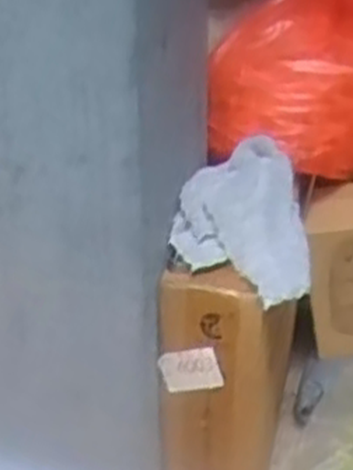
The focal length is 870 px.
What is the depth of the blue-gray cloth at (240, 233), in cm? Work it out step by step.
Endpoints: (263, 135), (264, 309)
Physical size ≈ 17.8 cm
Size in the image = √((264 - 263)² + (309 - 135)²) = 174 px
Depth = focal length × physical size / size in the image = 870 × 17.8 / 174 = 89.0 cm
